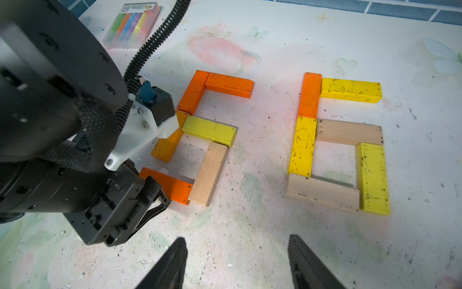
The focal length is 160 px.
How far away is the yellow block located at <371, 169> from the hand's fingertips in metres?
Answer:
0.229 m.
Given the gripper's current pointing direction, how far ahead of the fingertips is the yellow bar located at <300, 163> in metres?
Answer:
0.141 m.
Figure out whether the yellow bar located at <300, 163> lies left or right of the hand.
Answer:
Right.
